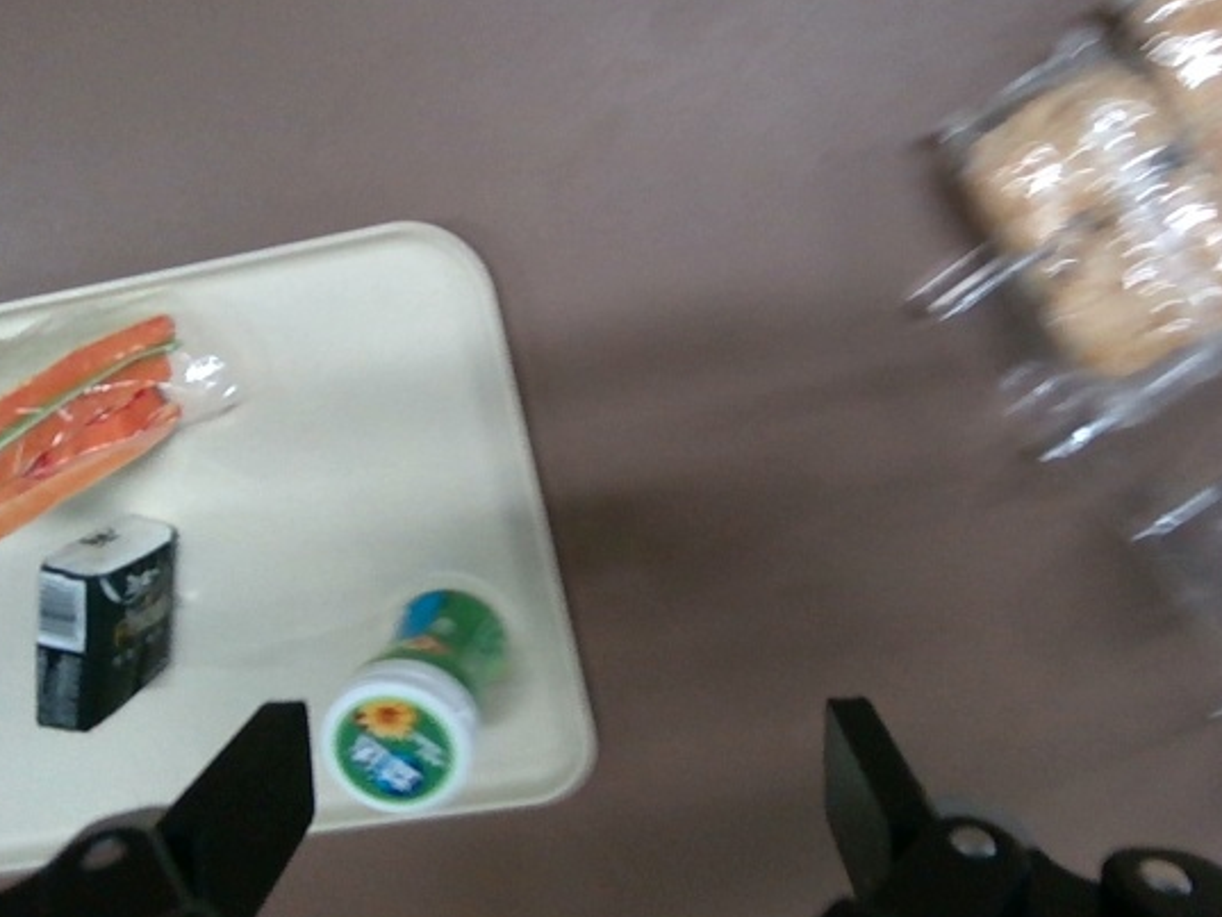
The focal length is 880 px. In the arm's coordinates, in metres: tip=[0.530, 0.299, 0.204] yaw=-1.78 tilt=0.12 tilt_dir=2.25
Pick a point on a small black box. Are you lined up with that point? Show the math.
Small black box: at (108, 588)
Spot straight below the gripper: (650, 418)
Error right in the picture ≈ -0.213 m
Error up in the picture ≈ -0.057 m
Picture right, in the arm's axes = (cos(yaw), sin(yaw)) = (cos(-1.78), sin(-1.78)) = (-0.208, -0.978)
Picture up, in the arm's axes = (-sin(yaw), cos(yaw)) = (0.978, -0.208)
Move = error right * picture right + error up * picture up = -0.213 * (-0.208, -0.978) + (-0.057) * (0.978, -0.208) = (-0.011, 0.220) m
Target = tip + move = (0.530, 0.299) + (-0.011, 0.220) = (0.519, 0.519) m
Distance to move = sqrt((-0.011)^2 + 0.220^2) = 0.220 m
Lined up (within 0.02 m)? 0.220 >= 0.02, so no
